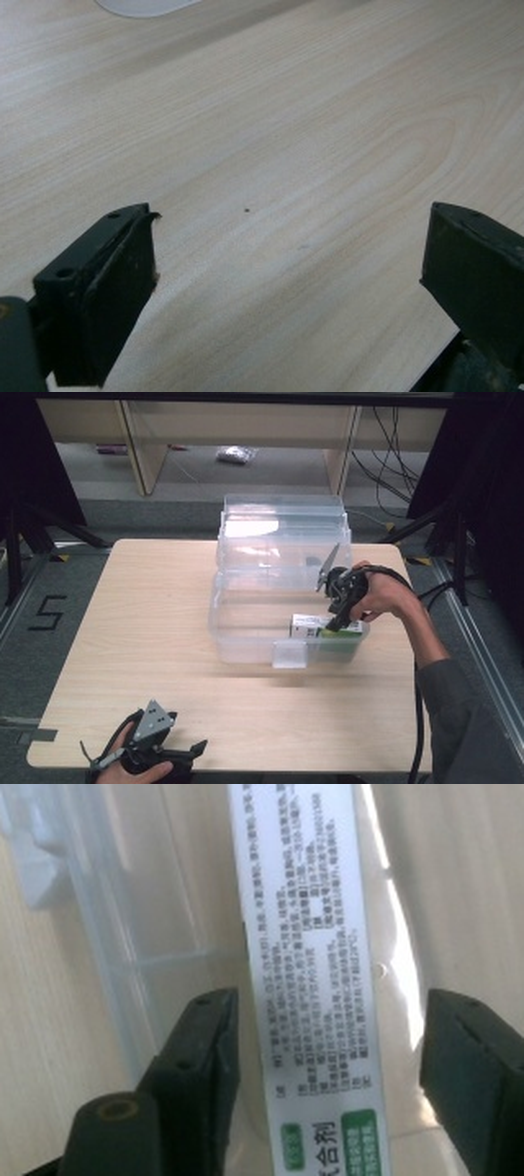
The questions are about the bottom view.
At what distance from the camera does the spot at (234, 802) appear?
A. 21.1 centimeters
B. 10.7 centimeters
B
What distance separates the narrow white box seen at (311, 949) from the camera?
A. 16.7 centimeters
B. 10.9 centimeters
B
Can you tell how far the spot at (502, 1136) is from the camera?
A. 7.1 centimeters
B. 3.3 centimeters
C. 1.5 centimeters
A
